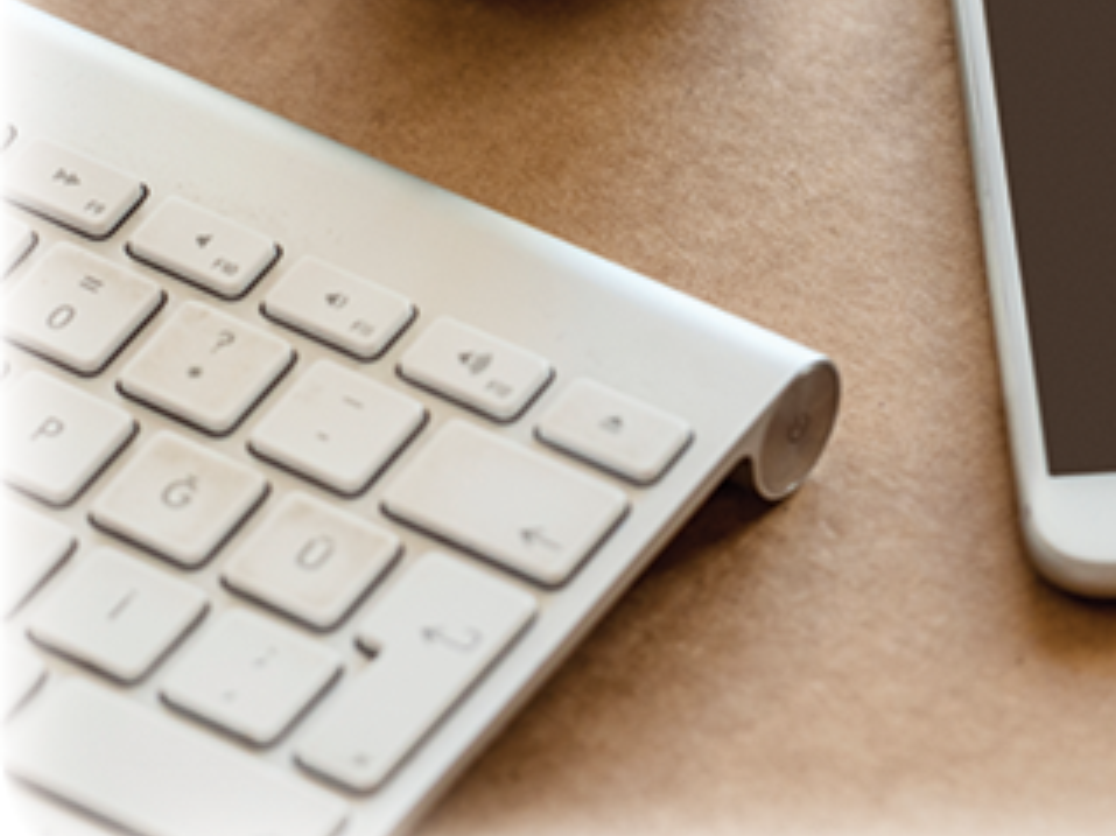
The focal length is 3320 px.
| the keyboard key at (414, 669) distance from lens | 41.4 cm |
